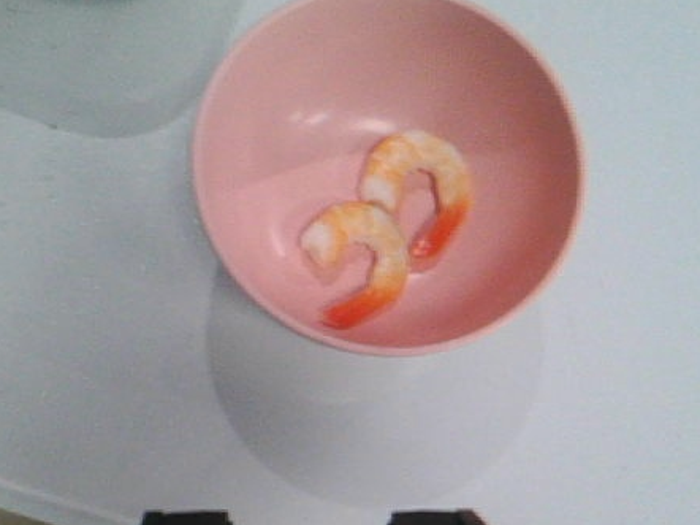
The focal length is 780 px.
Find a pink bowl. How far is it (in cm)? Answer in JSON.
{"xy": [334, 75], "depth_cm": 29.9}
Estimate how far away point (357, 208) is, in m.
0.305
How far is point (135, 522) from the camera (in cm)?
29.1
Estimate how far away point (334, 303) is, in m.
0.301
